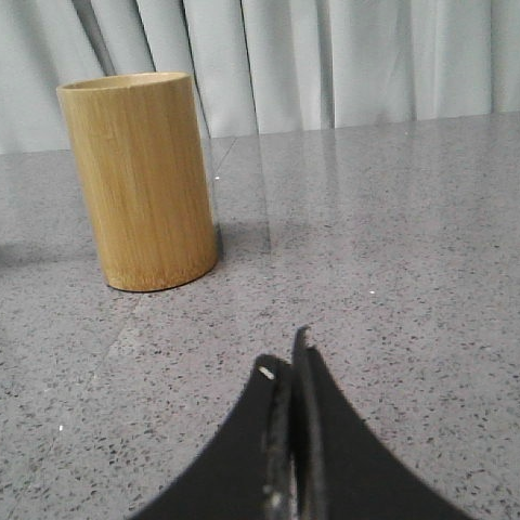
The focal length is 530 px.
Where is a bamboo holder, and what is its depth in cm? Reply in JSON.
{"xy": [132, 125], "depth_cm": 31.1}
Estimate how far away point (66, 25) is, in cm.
70.3
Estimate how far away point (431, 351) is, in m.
0.268
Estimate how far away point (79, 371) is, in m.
0.282
